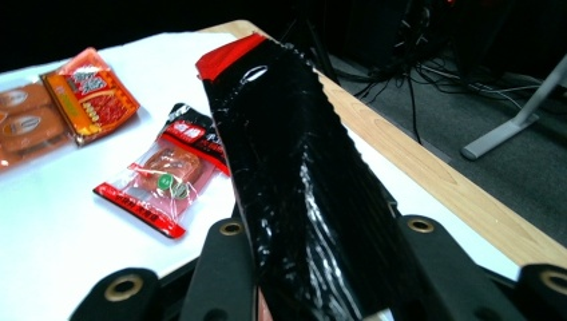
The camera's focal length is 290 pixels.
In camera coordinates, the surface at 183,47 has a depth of 20.5 inches.
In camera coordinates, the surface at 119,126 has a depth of 14.8 inches.
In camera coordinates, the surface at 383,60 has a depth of 61.4 inches.
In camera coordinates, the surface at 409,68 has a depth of 65.7 inches.
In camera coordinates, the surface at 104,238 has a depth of 10.9 inches.
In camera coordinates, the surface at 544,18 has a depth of 53.5 inches.
